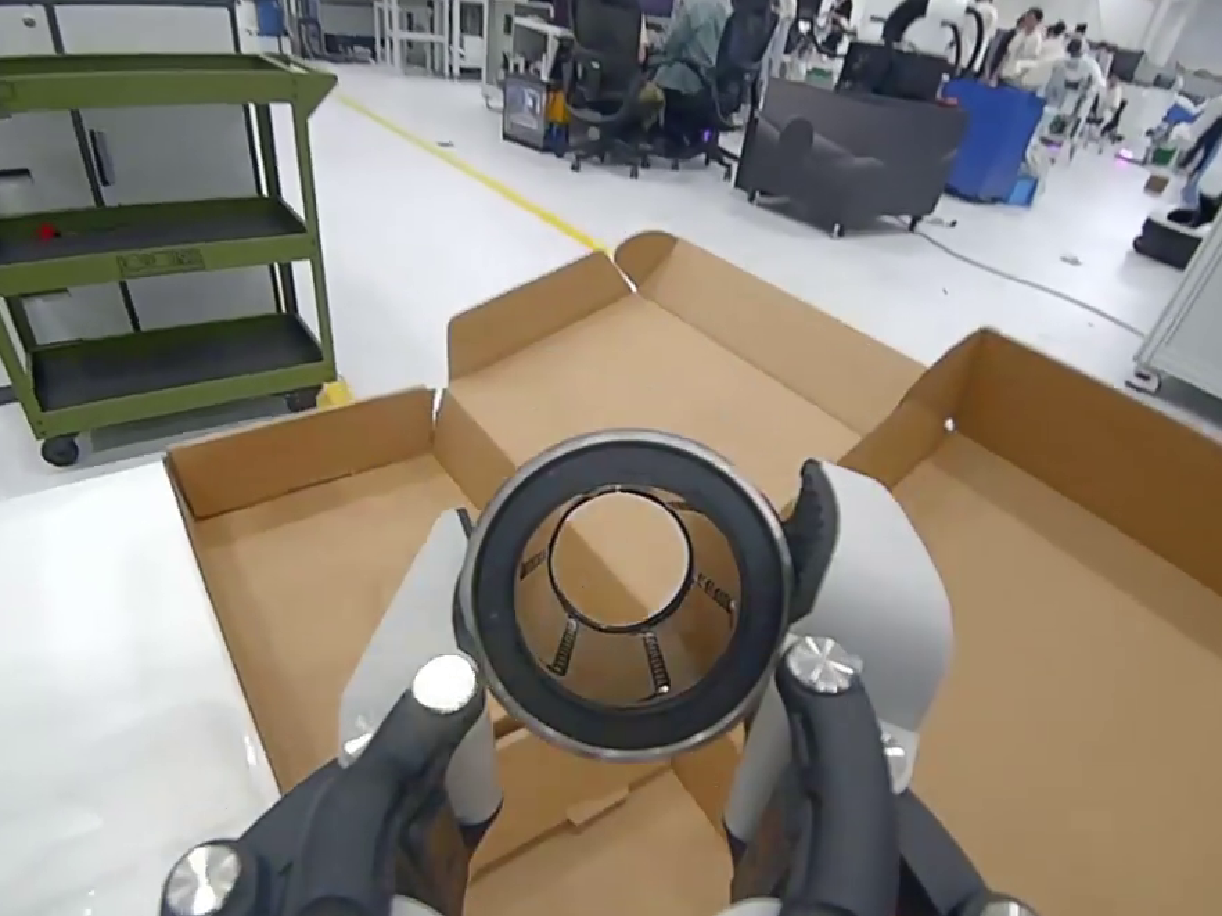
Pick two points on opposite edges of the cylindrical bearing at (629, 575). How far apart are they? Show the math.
Real span ≈ 5.0 cm
Edge pixels: (590, 754), (661, 434)
Apparent span = √((661 − 590)² + (754 − 434)²) = 328 px
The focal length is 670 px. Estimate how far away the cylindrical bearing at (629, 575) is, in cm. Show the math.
Depth = focal length × real span / apparent span = 670 × 5.0 / 328 = 10.2 cm
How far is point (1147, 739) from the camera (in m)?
0.254
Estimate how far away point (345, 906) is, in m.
0.063
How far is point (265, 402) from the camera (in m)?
1.633
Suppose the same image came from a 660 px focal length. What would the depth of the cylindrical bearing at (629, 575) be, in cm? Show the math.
Depth = focal length × real span / apparent span = 660 × 5.0 / 328 = 10.1 cm
